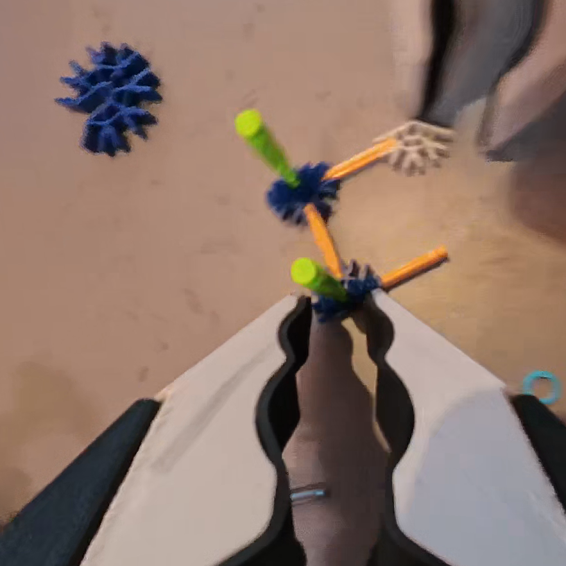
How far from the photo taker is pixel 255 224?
0.175 meters

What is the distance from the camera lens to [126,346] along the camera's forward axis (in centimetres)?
18.5

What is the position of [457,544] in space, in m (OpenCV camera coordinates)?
(0.023, 0.035, 0.062)

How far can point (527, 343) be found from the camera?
0.139 metres

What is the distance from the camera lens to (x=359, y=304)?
15.4cm

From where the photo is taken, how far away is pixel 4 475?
194 millimetres

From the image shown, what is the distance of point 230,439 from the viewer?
0.085m

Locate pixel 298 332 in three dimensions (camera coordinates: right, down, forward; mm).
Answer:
(4, 12, 122)

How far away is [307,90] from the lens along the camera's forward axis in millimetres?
177

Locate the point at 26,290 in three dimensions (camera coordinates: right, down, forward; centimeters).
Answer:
(-9.1, 0.5, 20.2)

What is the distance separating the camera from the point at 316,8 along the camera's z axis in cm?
18.0

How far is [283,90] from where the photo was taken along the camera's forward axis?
0.179 metres
